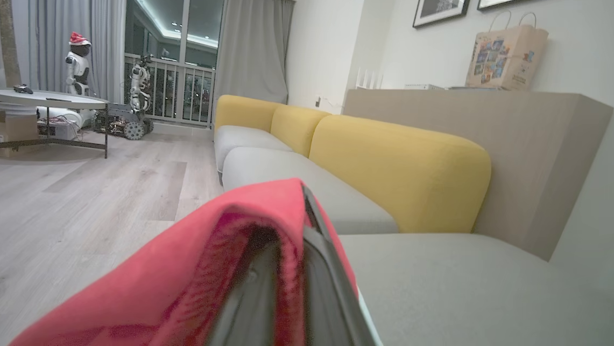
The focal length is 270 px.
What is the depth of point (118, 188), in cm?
164.1
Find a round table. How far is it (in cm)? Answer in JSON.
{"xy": [41, 100], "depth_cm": 175.1}
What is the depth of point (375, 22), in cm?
212.3
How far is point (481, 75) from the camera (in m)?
1.223
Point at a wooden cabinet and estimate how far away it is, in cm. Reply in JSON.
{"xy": [483, 120], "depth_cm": 104.1}
